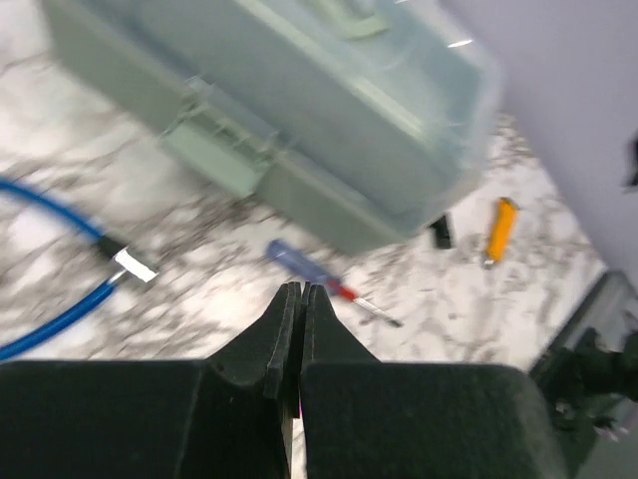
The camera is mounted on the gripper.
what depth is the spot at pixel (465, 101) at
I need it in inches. about 13.9 in
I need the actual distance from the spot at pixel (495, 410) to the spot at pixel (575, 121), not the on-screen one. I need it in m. about 0.913 m
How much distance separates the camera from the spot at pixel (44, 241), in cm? about 34.9 cm
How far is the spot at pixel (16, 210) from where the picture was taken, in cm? about 34.7 cm
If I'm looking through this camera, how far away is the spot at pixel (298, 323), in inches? about 4.0 in
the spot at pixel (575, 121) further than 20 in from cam yes
